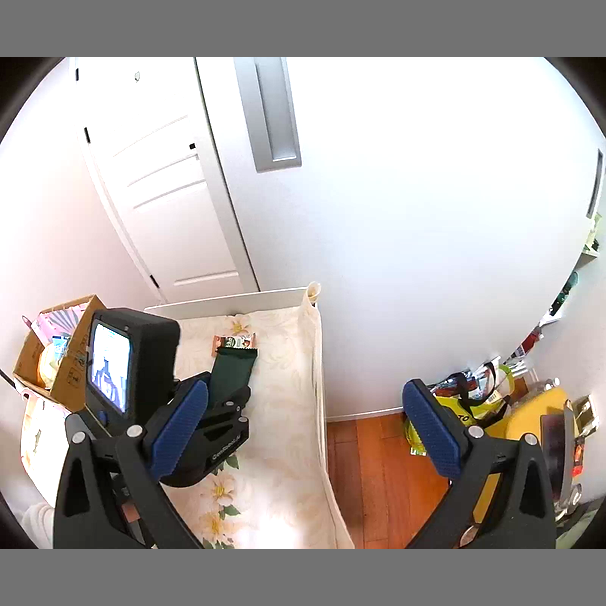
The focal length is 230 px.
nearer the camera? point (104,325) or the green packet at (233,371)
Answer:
point (104,325)
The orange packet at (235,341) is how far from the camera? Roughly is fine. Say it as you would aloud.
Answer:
two hundred seventy-three millimetres
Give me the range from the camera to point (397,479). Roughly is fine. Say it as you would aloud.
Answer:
six hundred seventy-eight millimetres
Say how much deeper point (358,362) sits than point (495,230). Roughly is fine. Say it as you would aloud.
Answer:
two hundred fifty-four millimetres
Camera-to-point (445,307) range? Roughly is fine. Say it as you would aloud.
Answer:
three hundred sixty-seven millimetres
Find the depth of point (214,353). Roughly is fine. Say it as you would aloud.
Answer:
two hundred seventy millimetres
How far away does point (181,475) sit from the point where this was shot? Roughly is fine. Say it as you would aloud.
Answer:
ninety-eight millimetres
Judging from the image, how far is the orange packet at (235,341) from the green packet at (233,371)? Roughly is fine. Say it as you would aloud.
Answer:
forty-one millimetres
